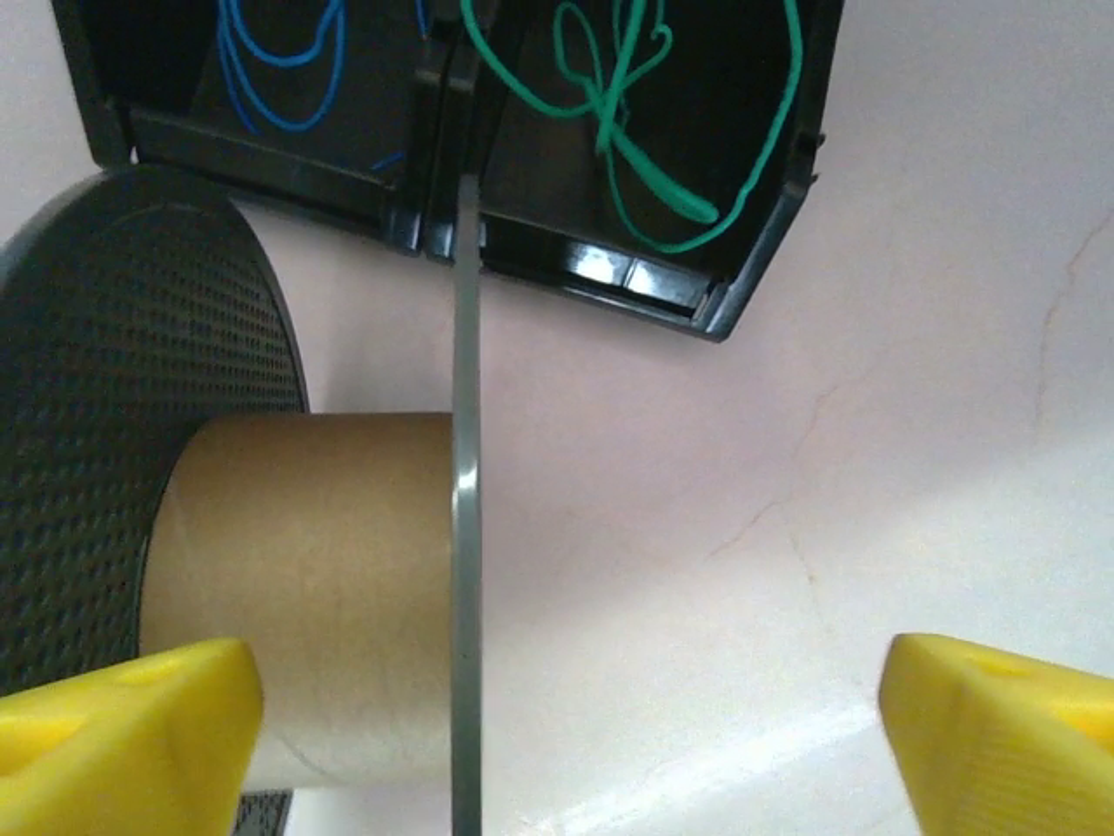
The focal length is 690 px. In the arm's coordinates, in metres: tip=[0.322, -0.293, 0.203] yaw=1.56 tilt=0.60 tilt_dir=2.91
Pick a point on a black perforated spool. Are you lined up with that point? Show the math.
Black perforated spool: pixel (145, 326)
Where the gripper would land if lowered straight down: (503, 565)
Gap right in the picture ≈ -0.077 m
Gap up in the picture ≈ 0.058 m
Picture right, in the arm's axes = (cos(yaw), sin(yaw)) = (cos(1.56), sin(1.56)) = (0.011, 1.000)
Picture up, in the arm's axes = (-sin(yaw), cos(yaw)) = (-1.000, 0.011)
Move = gap right × picture right + gap up × picture up = -0.077 × (0.011, 1.000) + 0.058 × (-1.000, 0.011) = (-0.059, -0.076) m
New position = tip + move = (0.322, -0.293) + (-0.059, -0.076) = (0.263, -0.369) m
Length of the move = √((-0.059)² + (-0.076)²) = 0.096 m
Lined up (within 0.02 m)? 0.096 ≥ 0.02, so no
